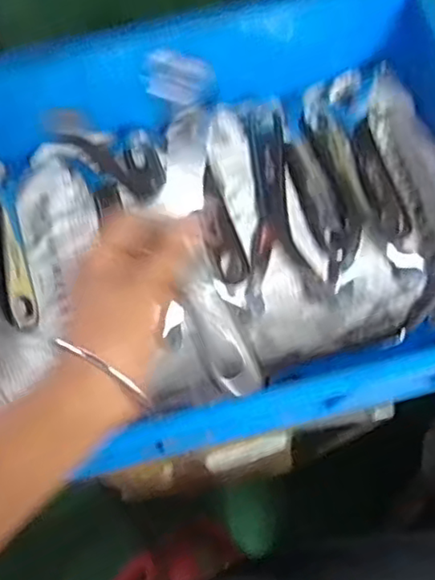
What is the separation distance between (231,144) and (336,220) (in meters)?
0.126

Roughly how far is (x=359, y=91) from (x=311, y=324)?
24.9 cm

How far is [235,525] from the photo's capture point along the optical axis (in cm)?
99.0

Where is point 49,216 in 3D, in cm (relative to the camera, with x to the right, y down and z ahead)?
(-15.9, -6.8, 60.3)

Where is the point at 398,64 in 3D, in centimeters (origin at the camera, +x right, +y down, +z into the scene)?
(17.2, -21.3, 64.9)

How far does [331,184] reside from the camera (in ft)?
2.042

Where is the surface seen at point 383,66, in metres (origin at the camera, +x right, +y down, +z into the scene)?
(0.161, -0.216, 0.665)

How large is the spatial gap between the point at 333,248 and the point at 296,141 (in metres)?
0.117

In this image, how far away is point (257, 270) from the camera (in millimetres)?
596

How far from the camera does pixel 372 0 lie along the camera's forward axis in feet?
2.129

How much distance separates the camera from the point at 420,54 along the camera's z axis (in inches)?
24.18

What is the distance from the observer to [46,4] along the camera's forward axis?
150.4cm

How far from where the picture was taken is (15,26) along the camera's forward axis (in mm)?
1534

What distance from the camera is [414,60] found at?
62.4 cm

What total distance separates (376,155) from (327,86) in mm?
107

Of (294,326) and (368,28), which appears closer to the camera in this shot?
(294,326)

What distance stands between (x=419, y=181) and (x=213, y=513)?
617 mm

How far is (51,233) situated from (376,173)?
1.017 ft

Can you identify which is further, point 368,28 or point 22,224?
point 368,28

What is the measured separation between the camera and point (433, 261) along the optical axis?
0.599m
